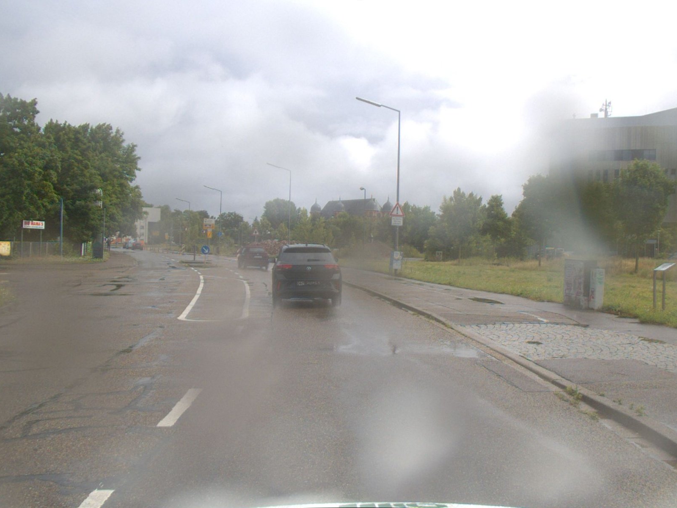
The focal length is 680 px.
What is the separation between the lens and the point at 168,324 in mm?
13624

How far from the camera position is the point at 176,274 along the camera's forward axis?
45.4m

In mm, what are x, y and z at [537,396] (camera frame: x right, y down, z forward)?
(2065, 1409, 7033)

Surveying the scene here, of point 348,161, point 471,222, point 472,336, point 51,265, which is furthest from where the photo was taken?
point 471,222

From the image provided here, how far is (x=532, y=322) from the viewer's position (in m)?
13.0

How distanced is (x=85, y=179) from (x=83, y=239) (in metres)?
4.29

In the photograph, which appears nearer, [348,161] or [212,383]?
[212,383]

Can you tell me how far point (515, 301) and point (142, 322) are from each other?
9.43 meters

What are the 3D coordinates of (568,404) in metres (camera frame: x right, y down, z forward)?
(2.26, 1.41, 6.67)

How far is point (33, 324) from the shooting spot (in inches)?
539

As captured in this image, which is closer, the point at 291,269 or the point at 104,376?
the point at 104,376

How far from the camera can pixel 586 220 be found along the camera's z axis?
2731 inches

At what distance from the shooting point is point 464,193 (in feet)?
211

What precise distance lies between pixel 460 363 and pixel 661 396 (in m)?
2.86

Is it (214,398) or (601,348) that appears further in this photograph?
(601,348)

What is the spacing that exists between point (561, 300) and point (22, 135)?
37.0m

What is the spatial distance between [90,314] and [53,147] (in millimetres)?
31392

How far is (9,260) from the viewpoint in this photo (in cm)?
4271

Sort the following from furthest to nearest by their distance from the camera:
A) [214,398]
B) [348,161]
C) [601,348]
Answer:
[348,161] > [601,348] > [214,398]

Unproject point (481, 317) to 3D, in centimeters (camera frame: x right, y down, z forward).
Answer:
(293, 124, 1391)

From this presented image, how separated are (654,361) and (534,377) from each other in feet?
6.76

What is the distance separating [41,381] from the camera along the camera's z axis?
26.2 ft

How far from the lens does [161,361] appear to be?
30.9 feet
